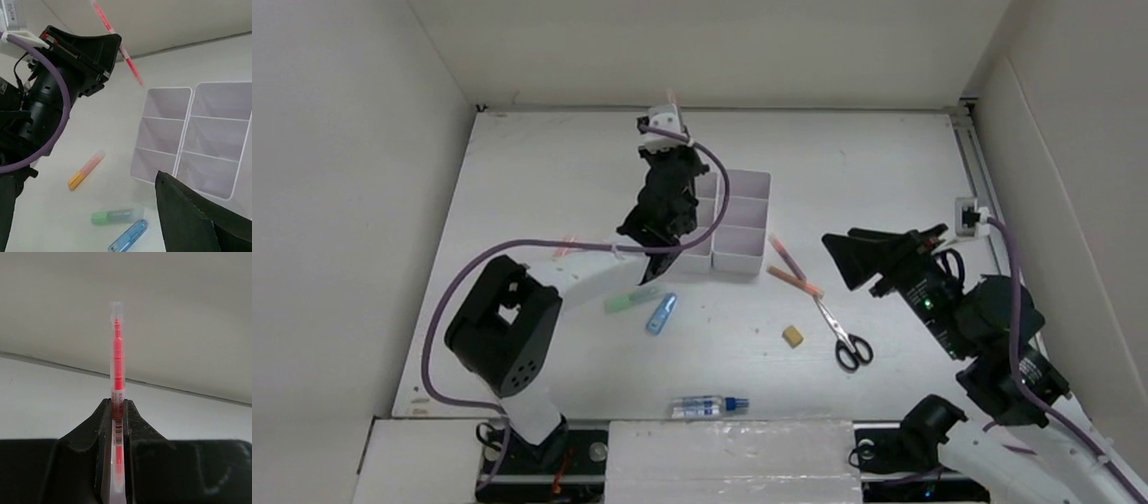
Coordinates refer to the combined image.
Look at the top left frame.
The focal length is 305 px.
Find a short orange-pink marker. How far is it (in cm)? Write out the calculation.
Location: (85, 170)
Opposite edges: (69, 188), (103, 152)
Apparent size = √((103 - 69)² + (188 - 152)²) = 50 px
Actual size ≈ 11.6 cm
Depth = focal length · actual size / apparent size = 305 · 11.6 / 50 = 70.8 cm
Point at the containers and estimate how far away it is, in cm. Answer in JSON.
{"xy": [206, 139], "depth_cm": 48.0}
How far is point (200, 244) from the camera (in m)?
0.085
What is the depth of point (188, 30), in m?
0.759
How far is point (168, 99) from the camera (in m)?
0.519
